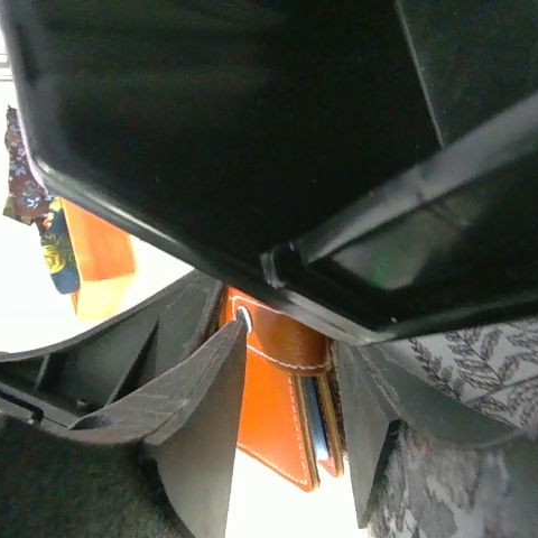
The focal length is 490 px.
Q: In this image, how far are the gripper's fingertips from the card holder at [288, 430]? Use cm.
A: About 3.4 cm
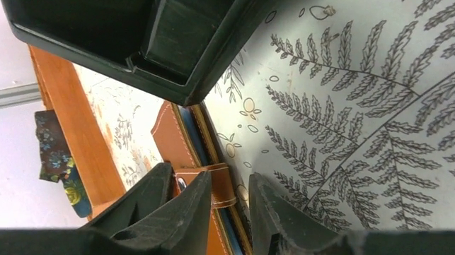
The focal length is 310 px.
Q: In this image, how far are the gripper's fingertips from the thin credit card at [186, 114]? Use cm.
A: About 4.5 cm
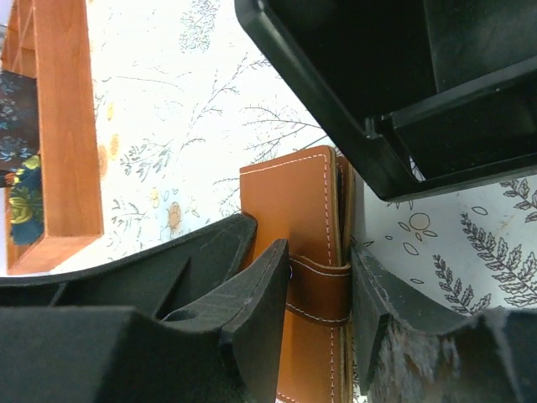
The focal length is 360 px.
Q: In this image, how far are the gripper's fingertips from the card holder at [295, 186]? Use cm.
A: About 2.8 cm
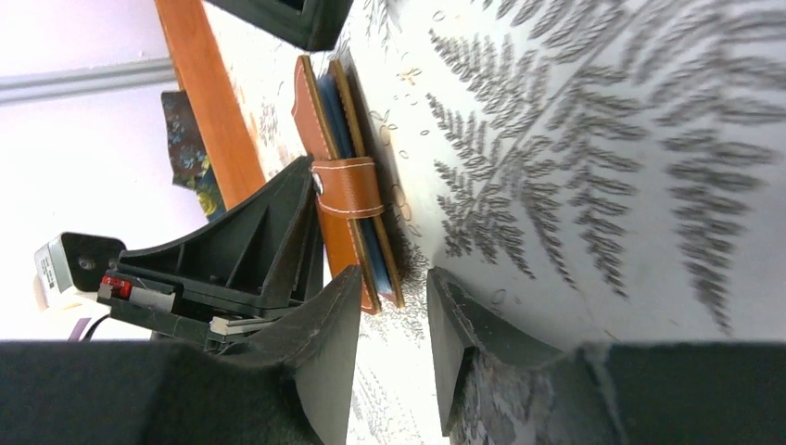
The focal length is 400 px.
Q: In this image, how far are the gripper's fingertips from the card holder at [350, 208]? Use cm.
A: About 3.1 cm
